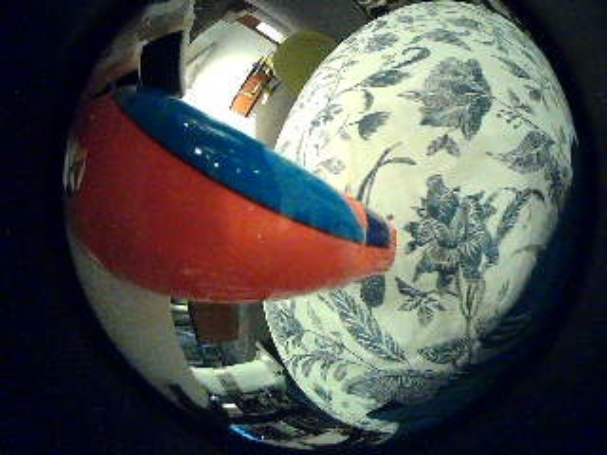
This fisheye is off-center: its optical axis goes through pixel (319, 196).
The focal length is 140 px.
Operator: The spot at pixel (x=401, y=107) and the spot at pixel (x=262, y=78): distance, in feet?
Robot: about 15.7 feet
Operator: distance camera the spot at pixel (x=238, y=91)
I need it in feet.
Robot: about 10.3 feet
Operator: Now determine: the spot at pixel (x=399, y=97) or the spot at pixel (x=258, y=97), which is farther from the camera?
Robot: the spot at pixel (x=258, y=97)
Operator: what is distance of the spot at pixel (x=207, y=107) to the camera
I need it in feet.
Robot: about 9.1 feet
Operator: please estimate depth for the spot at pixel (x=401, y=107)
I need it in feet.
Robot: about 0.4 feet
